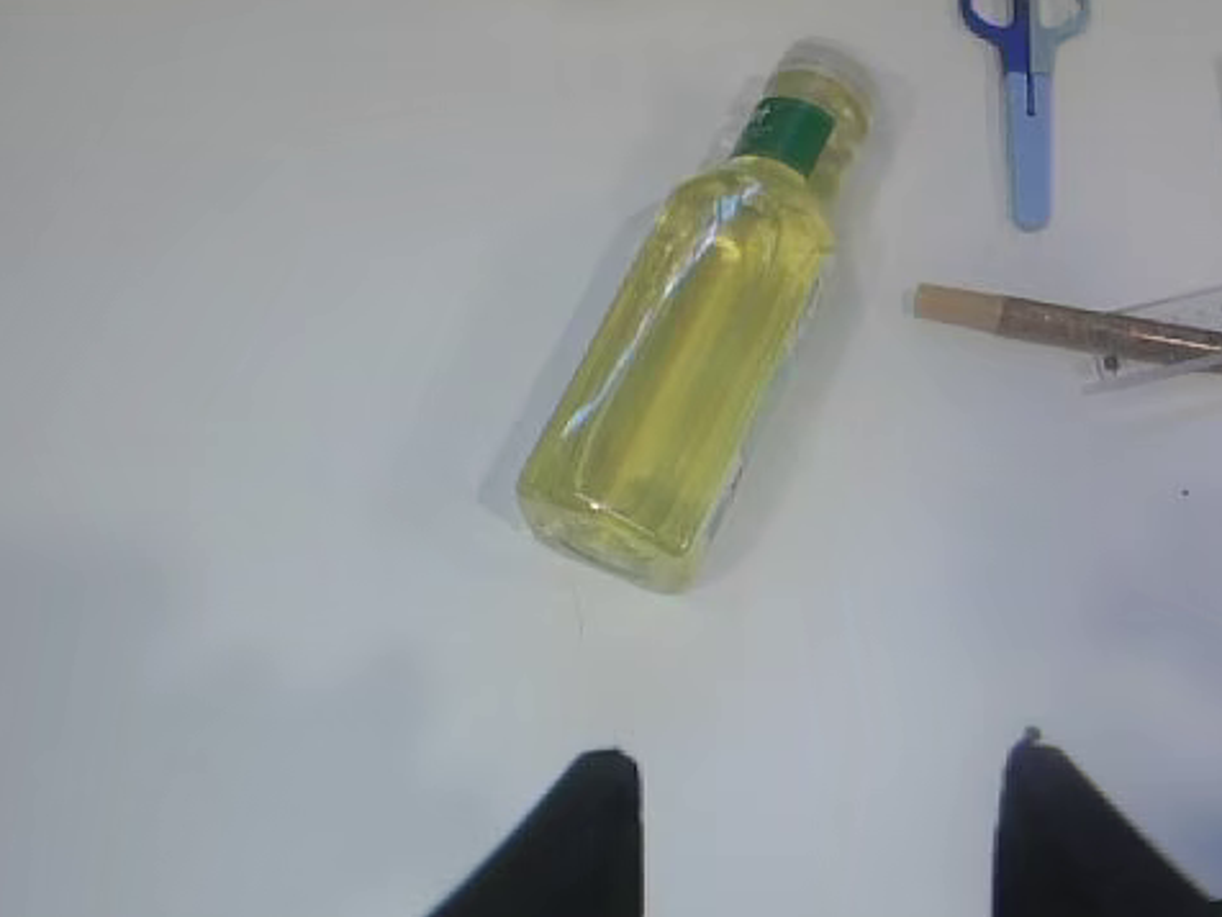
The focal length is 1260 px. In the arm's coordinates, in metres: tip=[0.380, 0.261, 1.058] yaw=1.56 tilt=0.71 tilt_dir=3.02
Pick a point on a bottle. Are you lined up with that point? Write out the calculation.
Bottle: pixel (630, 473)
Where the gripper would land if it went straight down: (719, 912)
Offset right in the image ≈ -0.033 m
Offset up in the image ≈ 0.126 m
Image right, in the arm's axes = (cos(yaw), sin(yaw)) = (cos(1.56), sin(1.56)) = (0.011, 1.000)
Image up, in the arm's axes = (-sin(yaw), cos(yaw)) = (-1.000, 0.011)
Move = offset right × image right + offset up × image up = -0.033 × (0.011, 1.000) + 0.126 × (-1.000, 0.011) = (-0.126, -0.032) m
Target = tip + move = (0.380, 0.261) + (-0.126, -0.032) = (0.254, 0.229) m
Distance to move = √((-0.126)² + (-0.032)²) = 0.130 m
Lined up (within 0.02 m)? 0.130 ≥ 0.02, so no
